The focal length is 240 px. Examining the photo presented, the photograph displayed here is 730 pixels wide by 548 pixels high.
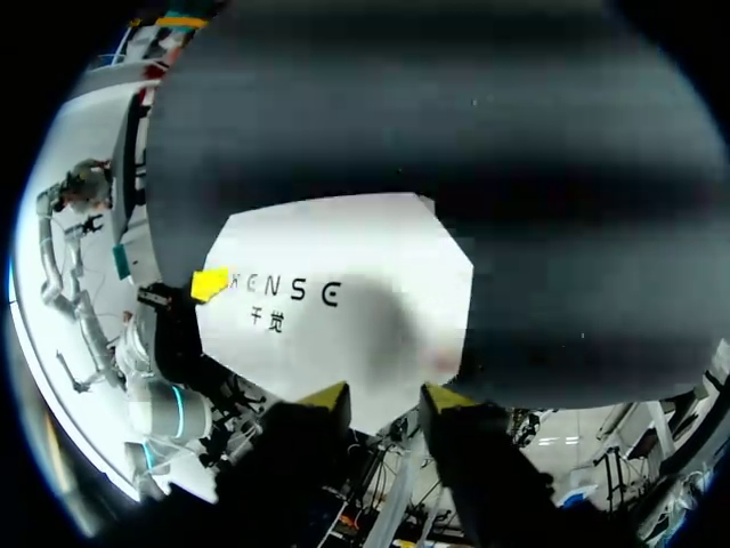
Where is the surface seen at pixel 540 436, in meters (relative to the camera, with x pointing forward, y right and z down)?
(1.129, 1.068, 0.970)

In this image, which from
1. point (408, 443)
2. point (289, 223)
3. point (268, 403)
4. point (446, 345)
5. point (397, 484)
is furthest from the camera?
point (268, 403)

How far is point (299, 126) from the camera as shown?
17.5 centimetres

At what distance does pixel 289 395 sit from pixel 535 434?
5.147 feet

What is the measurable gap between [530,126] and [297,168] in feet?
0.662

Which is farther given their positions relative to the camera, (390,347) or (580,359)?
(580,359)

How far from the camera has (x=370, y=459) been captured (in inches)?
48.97

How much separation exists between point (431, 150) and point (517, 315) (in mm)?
146

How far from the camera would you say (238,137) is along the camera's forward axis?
0.661ft

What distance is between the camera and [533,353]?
0.586 ft

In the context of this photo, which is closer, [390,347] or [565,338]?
[390,347]

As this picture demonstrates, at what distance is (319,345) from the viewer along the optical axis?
0.148m

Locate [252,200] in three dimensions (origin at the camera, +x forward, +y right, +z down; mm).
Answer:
(228, -146, -104)

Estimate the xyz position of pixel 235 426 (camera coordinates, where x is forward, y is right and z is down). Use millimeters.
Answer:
(1822, -1490, 1363)

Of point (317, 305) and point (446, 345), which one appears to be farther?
point (317, 305)

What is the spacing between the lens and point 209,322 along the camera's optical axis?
198 mm

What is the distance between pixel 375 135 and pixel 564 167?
0.146 metres

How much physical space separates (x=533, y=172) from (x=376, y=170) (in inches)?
4.69

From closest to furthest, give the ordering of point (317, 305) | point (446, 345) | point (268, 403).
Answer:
point (446, 345) < point (317, 305) < point (268, 403)

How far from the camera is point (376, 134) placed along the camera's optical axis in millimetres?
158

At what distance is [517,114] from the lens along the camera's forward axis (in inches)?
4.49

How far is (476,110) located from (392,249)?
0.123 metres

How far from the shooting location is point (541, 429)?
1.107 metres
